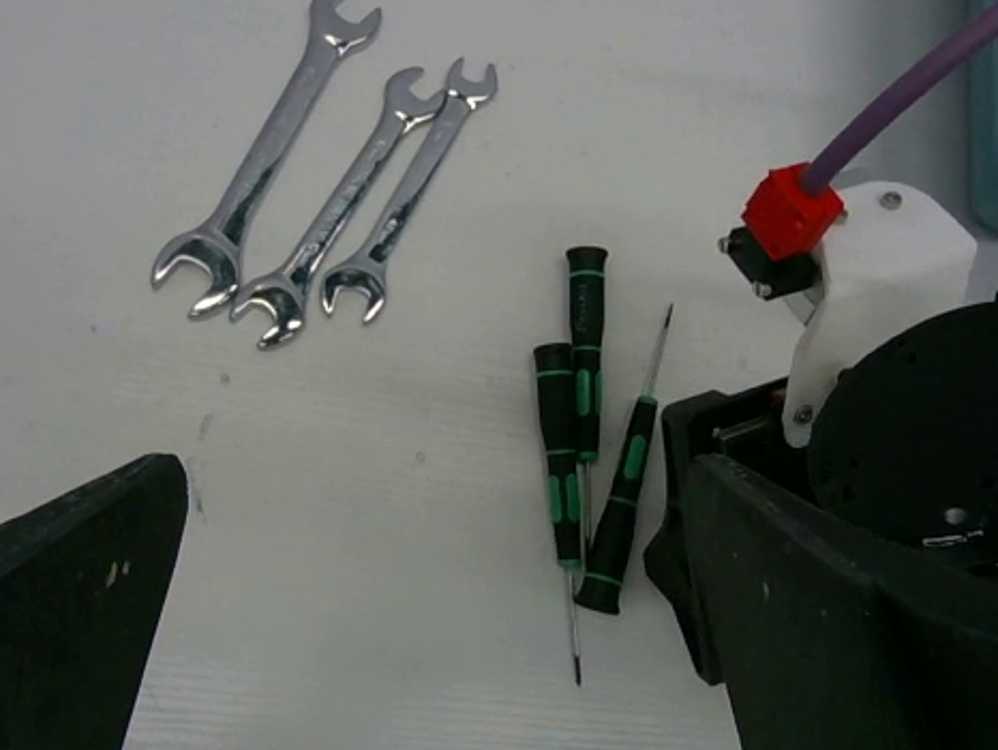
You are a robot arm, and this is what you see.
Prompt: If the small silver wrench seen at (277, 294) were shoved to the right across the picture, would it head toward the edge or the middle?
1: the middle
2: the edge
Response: 1

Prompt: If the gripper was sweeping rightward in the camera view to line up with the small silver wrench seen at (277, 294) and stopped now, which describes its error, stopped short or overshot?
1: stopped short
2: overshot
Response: 2

